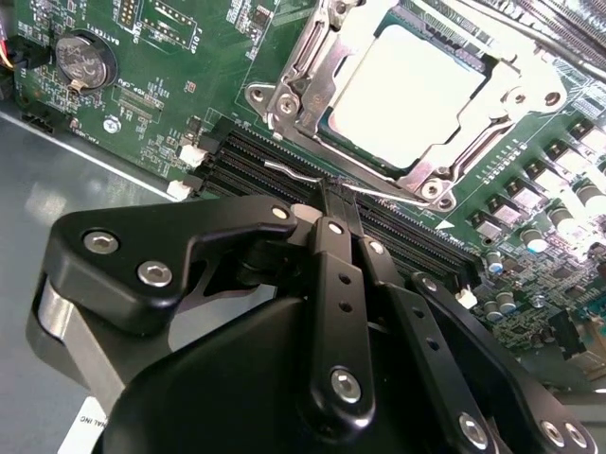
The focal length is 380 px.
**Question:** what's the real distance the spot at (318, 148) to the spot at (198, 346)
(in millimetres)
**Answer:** About 107 mm apart.

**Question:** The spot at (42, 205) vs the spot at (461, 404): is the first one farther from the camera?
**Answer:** yes

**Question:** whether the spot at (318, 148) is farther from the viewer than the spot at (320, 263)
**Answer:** yes

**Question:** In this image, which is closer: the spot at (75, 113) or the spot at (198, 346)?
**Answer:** The closer one is the spot at (198, 346).

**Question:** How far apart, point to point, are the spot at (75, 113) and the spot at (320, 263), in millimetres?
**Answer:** They're about 141 mm apart.

